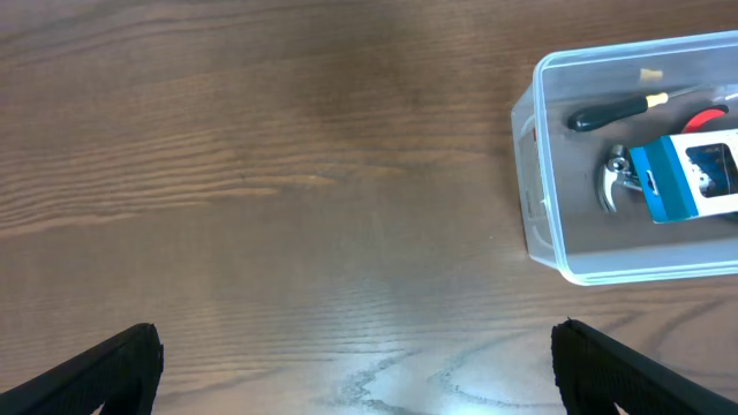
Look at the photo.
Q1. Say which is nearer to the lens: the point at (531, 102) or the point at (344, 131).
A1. Pretty sure it's the point at (531, 102).

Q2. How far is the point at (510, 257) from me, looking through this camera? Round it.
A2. Somewhere near 15 inches.

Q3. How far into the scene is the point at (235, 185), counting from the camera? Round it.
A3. Depth: 16 inches.

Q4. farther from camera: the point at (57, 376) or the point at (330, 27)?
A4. The point at (330, 27), by depth.

